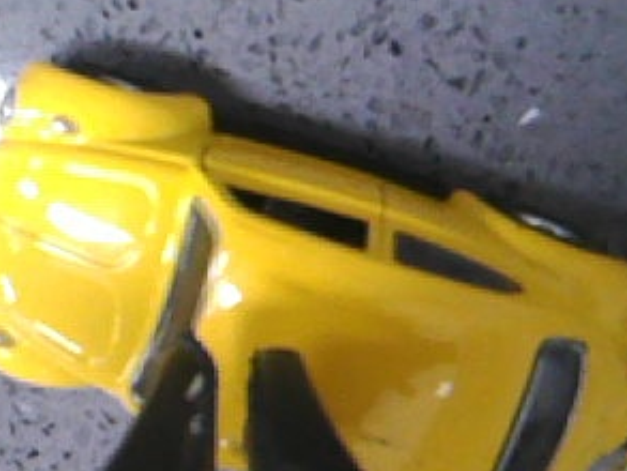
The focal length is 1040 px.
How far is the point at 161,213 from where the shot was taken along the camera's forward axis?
5.54 inches

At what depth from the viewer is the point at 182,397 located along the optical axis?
10.2cm

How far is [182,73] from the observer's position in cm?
16.4

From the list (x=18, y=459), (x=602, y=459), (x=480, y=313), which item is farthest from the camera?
(x=18, y=459)

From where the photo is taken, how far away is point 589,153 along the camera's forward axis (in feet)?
0.549

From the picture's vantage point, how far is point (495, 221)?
15.4cm

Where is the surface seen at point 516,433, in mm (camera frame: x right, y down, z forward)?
(27, 26, 145)

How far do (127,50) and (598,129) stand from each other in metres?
0.075

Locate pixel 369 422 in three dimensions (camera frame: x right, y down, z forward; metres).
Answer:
(0.007, 0.024, 0.138)

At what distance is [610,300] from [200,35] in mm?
72

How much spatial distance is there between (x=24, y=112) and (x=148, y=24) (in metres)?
0.027

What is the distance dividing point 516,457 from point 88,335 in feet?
0.198

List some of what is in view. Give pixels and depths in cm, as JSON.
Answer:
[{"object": "beetle", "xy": [322, 272], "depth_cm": 13.5}]

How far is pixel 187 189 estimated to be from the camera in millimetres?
140

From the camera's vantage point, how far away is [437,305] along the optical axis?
0.137 meters

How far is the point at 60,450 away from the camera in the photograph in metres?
0.181

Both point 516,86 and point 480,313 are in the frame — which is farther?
point 516,86

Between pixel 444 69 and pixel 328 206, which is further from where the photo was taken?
pixel 444 69
